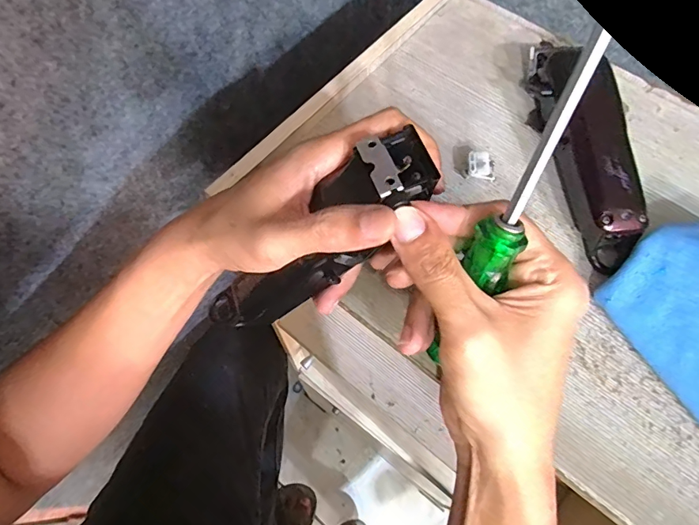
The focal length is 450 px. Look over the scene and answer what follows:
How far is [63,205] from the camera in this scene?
0.399 meters

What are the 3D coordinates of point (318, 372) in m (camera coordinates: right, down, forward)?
(-0.056, 0.198, 0.823)

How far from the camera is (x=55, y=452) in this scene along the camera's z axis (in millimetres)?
328

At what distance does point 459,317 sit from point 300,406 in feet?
3.255

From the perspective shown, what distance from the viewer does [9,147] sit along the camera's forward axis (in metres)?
0.332

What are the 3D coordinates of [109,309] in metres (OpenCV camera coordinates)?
(-0.155, 0.030, 0.294)

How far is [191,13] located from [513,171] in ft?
0.978

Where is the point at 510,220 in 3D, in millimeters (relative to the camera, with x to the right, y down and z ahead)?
(72, -19, 203)

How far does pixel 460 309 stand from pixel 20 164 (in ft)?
1.131

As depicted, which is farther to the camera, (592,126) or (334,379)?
(334,379)

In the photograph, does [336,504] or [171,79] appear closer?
[171,79]

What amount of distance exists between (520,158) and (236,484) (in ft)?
1.585

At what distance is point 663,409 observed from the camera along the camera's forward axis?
0.267 metres

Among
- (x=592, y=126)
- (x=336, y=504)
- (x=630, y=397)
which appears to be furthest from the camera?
(x=336, y=504)

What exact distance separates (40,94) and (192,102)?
0.139 metres

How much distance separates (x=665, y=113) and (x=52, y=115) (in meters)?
0.470

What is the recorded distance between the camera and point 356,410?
0.796 metres

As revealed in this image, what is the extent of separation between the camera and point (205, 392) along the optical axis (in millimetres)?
613

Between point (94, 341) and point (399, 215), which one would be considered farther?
point (94, 341)

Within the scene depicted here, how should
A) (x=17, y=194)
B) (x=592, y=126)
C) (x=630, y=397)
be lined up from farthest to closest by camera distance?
(x=17, y=194) → (x=592, y=126) → (x=630, y=397)

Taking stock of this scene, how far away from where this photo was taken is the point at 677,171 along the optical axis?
0.334m

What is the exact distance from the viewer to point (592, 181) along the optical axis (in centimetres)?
29.5

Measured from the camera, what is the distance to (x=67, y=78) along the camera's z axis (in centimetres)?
33.2
